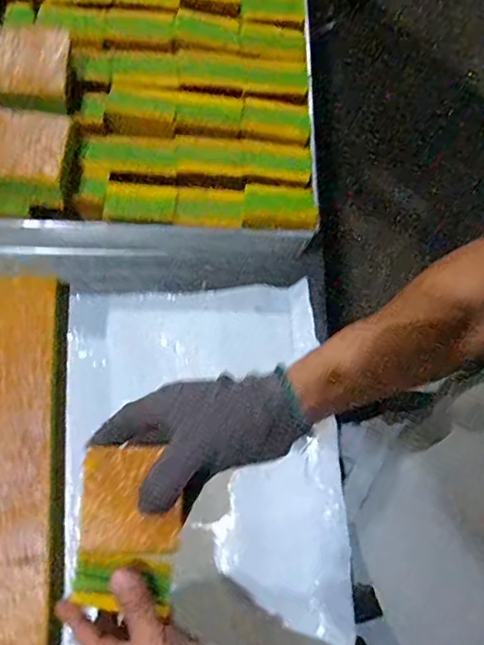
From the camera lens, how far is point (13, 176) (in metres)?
0.51

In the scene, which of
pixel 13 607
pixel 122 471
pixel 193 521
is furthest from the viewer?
pixel 193 521

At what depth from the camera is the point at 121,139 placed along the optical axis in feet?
1.88

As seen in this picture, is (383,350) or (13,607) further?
(13,607)

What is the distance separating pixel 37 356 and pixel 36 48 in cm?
30.8

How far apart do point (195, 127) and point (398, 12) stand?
21.7cm

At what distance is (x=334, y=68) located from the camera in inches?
22.54

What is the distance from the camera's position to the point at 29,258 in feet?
1.96

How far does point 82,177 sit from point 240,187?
6.37 inches

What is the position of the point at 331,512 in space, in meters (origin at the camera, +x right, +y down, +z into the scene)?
(0.091, 0.198, 0.544)

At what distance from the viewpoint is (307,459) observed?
1.805ft

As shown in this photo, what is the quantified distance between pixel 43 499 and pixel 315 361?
0.29 meters

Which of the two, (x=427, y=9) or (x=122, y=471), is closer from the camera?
(x=122, y=471)

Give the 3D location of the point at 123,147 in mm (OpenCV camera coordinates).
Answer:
(-124, -178, 566)

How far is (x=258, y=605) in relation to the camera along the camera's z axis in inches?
20.29

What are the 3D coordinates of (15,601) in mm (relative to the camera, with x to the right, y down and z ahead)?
(-205, 253, 464)

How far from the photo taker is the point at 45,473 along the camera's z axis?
501mm

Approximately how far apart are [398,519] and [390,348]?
0.13 metres

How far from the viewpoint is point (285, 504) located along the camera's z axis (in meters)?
0.55

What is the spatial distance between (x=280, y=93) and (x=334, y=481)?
425 mm

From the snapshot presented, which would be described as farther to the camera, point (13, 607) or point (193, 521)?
point (193, 521)

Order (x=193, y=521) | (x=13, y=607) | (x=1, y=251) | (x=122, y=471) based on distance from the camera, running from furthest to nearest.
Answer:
(x=1, y=251) > (x=193, y=521) > (x=13, y=607) > (x=122, y=471)

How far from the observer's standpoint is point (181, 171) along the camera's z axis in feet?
1.88
